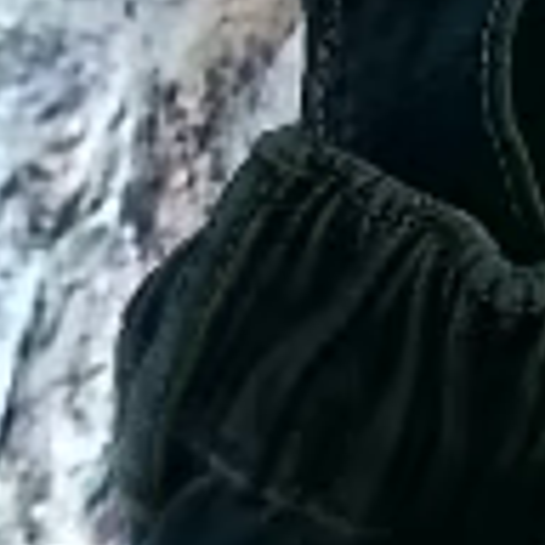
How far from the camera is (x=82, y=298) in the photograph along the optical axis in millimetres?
241

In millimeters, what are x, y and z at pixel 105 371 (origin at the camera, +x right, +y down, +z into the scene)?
(-30, 18, 244)

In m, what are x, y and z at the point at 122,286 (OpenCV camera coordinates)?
(-0.027, 0.003, 0.247)

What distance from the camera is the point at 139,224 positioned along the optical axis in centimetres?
24.9

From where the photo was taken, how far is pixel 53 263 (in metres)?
0.24

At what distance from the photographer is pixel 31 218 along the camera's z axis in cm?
23.5

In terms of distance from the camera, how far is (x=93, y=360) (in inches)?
9.56

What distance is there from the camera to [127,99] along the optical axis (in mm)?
248

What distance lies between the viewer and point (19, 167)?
234mm

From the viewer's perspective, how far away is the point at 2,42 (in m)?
0.23

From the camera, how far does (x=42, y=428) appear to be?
235 mm

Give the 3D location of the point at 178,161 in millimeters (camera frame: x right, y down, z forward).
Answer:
(-17, -20, 256)
